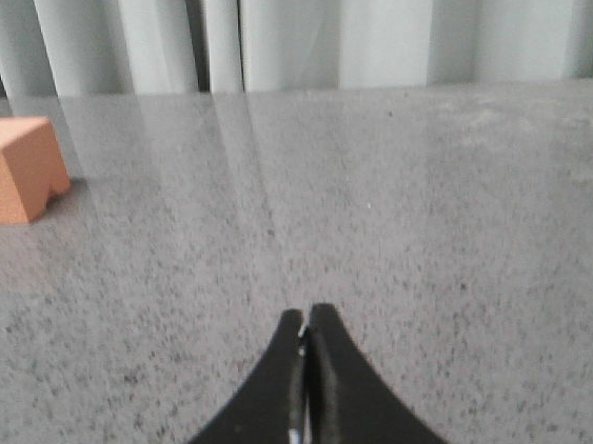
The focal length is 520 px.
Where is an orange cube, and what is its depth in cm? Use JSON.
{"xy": [14, 169], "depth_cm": 35.3}
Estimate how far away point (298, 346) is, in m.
0.093
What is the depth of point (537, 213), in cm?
34.2
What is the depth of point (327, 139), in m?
0.491
